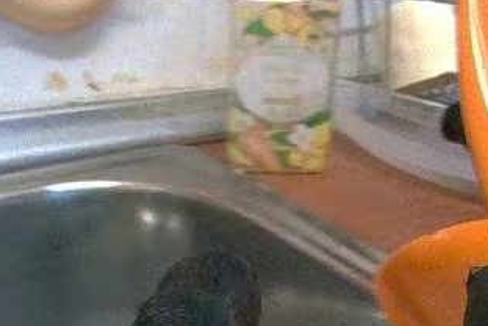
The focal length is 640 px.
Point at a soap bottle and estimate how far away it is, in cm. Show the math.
Pixel: (285, 21)
Edge pixels: (231, 29), (336, 34)
Span in pixels = √((336 − 231)² + (34 − 29)²) = 105 px
True span ≈ 7.1 cm
Distance = focal length × true span ÷ span in pixels = 640 × 7.1 ÷ 105 = 43.3 cm
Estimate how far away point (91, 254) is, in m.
0.407
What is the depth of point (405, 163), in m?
0.455
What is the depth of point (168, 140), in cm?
48.1
